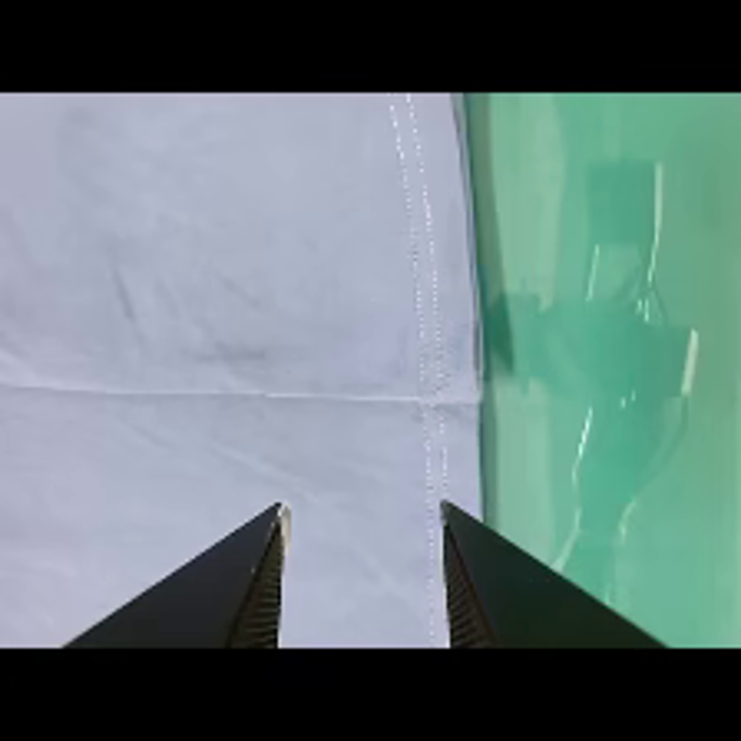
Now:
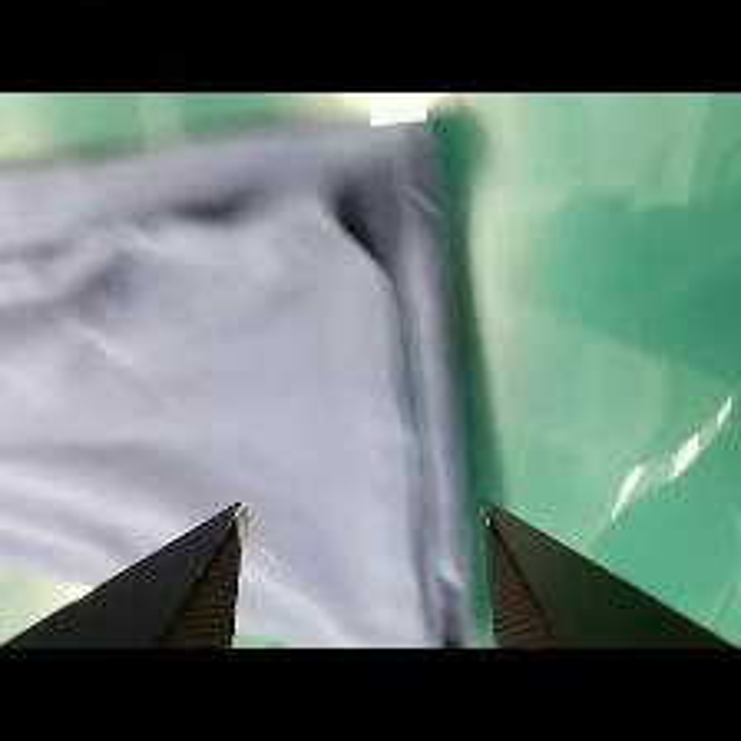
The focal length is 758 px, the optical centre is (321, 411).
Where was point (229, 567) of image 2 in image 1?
on the gripper
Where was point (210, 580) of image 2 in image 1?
on the gripper
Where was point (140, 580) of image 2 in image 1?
on the gripper
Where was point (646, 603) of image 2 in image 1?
on the gripper
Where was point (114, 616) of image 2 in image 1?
on the gripper
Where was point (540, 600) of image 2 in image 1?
on the gripper
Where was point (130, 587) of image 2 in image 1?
on the gripper
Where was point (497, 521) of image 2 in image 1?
on the gripper
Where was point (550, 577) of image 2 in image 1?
on the gripper
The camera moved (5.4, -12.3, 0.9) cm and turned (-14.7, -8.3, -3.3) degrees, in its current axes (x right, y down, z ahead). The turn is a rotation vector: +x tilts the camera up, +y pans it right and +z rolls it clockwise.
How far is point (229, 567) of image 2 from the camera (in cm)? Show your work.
In image 1: it moves with the camera, so can't triangulate
Depth ≈ 15.4 cm
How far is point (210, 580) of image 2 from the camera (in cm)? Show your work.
In image 1: it moves with the camera, so can't triangulate
Depth ≈ 14.0 cm
